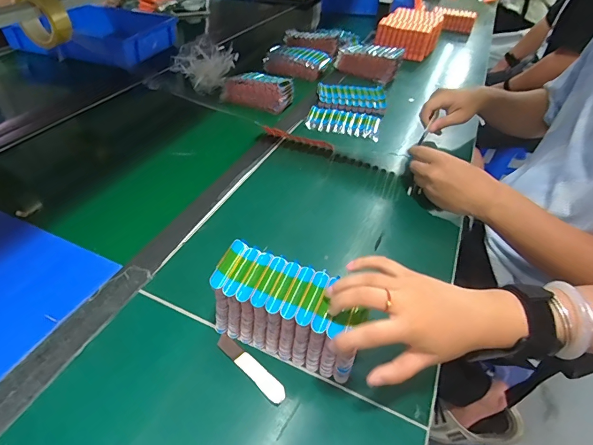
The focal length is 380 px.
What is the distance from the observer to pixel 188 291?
45.5 cm

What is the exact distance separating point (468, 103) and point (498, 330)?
0.561 m

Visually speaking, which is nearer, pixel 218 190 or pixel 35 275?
pixel 35 275

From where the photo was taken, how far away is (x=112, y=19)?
4.091 feet

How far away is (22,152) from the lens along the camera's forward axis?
2.582 ft

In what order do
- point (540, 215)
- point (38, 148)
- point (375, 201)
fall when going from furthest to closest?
point (38, 148) → point (375, 201) → point (540, 215)

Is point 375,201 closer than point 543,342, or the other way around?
point 543,342

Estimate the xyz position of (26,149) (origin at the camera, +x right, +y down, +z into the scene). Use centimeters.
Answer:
(-59.6, -16.1, 79.2)

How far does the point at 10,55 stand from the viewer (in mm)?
1103

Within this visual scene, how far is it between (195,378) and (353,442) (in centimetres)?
16.3

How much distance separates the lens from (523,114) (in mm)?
850

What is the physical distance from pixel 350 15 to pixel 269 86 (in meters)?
1.041

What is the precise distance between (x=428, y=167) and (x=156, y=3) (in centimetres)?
153.6

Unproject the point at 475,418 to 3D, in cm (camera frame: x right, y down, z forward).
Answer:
(38.3, 42.2, 84.0)

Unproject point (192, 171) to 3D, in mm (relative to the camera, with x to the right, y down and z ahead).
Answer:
(-269, -131, 953)

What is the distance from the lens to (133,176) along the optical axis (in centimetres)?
93.0

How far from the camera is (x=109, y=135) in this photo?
897mm

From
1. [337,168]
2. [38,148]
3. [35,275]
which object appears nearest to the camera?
[35,275]

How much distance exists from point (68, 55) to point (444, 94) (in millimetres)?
1019

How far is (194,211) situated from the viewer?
0.574m

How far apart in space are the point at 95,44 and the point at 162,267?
2.535 feet

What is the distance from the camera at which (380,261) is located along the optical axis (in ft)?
1.193
